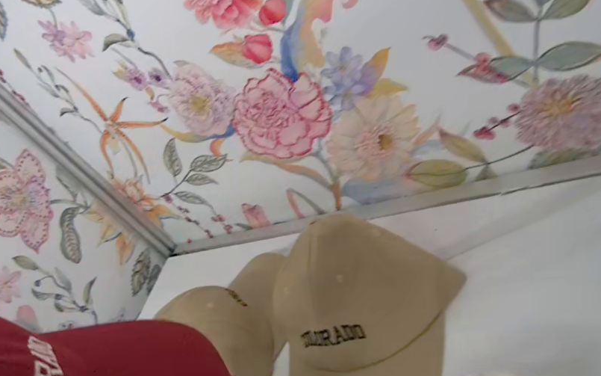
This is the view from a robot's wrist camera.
- How far from the camera would you say pixel x=125, y=116 is? Round it. Reply in plain English.
- In camera coordinates, pixel x=125, y=116 has a depth of 79 centimetres.
- How far from the camera would you say the tan caps at x=356, y=312 is? Round it. Reply in plain English.
- In camera coordinates, the tan caps at x=356, y=312 has a depth of 54 centimetres.
- How far from the camera would you say pixel x=37, y=52 is? Round it. Reply in plain English.
- In camera coordinates, pixel x=37, y=52 has a depth of 75 centimetres.
- How far from the camera would you say pixel x=502, y=51 is? Round it. Reply in plain English.
- In camera coordinates, pixel x=502, y=51 has a depth of 58 centimetres.
- How far from the camera would you say pixel x=223, y=150 is? Round it. Reply in plain English.
- In camera coordinates, pixel x=223, y=150 has a depth of 78 centimetres.
- How far from the camera would you say pixel x=0, y=149 is? Round it. Reply in plain English.
- In camera coordinates, pixel x=0, y=149 has a depth of 85 centimetres.
